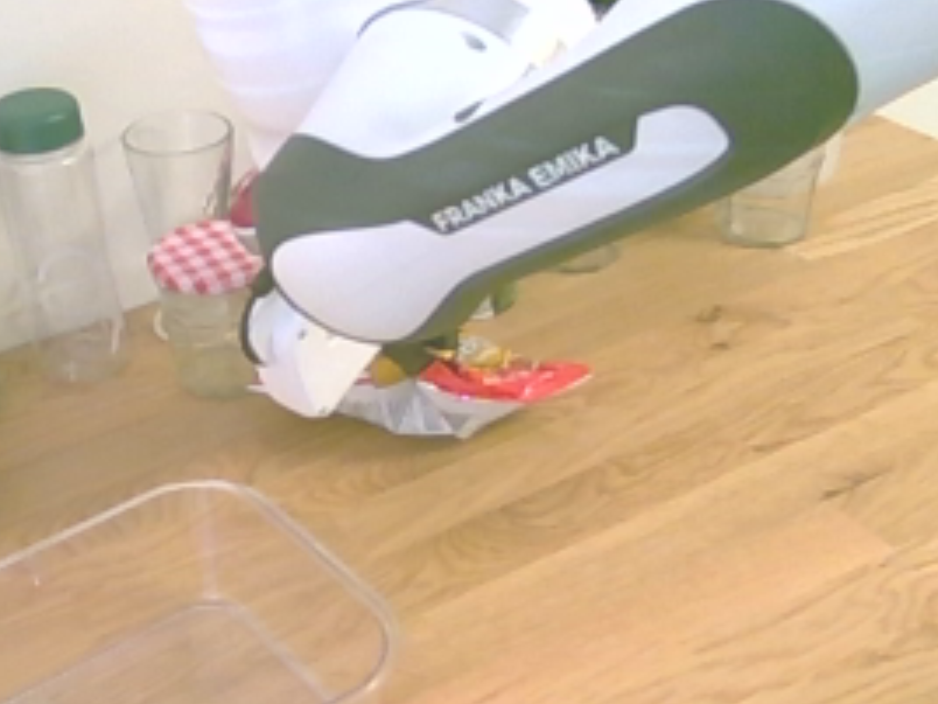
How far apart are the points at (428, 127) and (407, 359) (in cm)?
27.8
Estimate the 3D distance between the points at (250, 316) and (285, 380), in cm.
4.9
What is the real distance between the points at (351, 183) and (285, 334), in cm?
18.8
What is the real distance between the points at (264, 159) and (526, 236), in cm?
21.8
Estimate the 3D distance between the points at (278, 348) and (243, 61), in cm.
15.5
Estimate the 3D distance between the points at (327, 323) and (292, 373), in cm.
14.5
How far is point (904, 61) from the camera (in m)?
0.381
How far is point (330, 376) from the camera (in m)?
0.715
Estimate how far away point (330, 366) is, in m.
0.711
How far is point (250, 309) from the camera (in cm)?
66.8
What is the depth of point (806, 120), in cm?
38.7
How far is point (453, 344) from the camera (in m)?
0.817
